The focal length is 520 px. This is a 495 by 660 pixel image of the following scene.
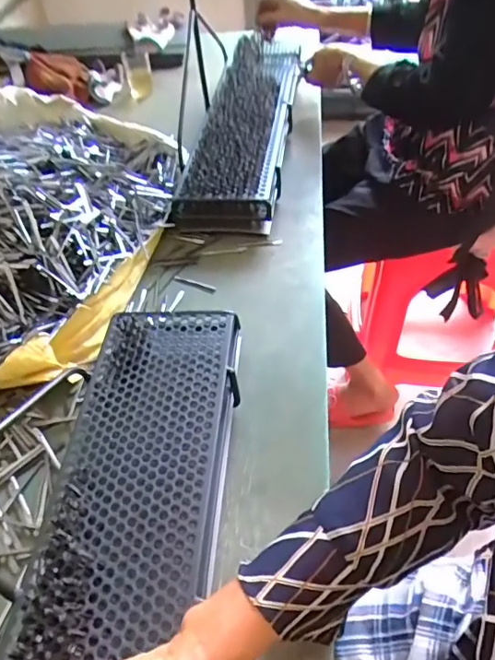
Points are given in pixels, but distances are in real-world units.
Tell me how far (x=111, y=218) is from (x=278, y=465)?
0.414 m

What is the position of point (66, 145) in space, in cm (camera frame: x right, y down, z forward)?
(-31.6, -32.3, 90.3)

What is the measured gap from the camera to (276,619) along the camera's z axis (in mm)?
323

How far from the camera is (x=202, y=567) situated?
1.342 ft

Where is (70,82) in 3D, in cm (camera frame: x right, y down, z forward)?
(-41.7, -58.3, 121.7)

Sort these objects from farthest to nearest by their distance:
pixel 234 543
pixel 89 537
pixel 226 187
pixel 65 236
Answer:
1. pixel 226 187
2. pixel 65 236
3. pixel 234 543
4. pixel 89 537

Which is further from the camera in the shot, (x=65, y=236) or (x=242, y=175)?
(x=242, y=175)

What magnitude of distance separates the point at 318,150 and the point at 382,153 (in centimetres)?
12.1

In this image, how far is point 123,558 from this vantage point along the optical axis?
41.8cm

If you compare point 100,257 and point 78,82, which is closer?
point 100,257

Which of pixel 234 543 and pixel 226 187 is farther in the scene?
pixel 226 187

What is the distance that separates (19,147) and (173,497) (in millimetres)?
669

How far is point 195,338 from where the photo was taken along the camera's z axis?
0.578 meters

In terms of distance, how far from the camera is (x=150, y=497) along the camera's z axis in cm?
45.1

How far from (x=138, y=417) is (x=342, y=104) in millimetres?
1986

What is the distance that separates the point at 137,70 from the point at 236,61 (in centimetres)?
24.8

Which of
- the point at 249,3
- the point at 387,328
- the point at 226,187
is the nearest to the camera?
the point at 226,187

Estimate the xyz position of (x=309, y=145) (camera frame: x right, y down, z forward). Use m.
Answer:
(0.125, -0.376, 1.051)

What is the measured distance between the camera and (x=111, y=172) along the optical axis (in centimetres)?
81.7

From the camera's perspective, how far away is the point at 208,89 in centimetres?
97.9

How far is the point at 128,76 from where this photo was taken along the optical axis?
4.053 ft

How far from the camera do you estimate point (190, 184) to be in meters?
0.799

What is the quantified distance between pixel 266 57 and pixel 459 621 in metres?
1.199
